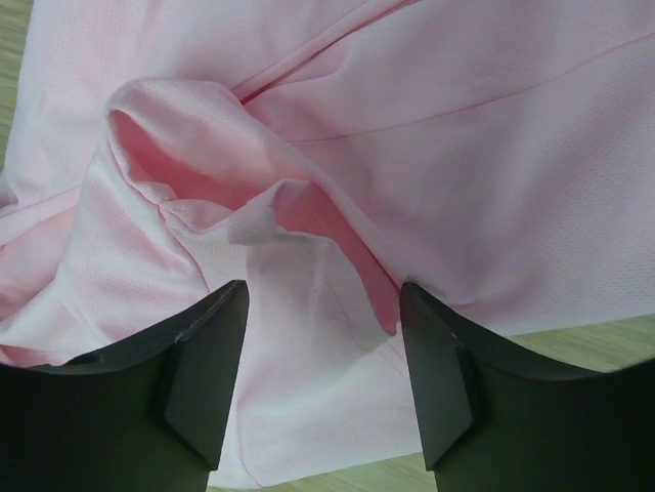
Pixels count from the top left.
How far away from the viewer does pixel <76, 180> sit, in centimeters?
From the lens, pixel <76, 180> is about 17 cm away.
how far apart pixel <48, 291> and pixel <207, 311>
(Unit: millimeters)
Measured in 3D, the distance from pixel <48, 291> to pixel <207, 311> is 116 mm.
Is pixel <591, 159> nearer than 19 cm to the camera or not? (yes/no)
yes
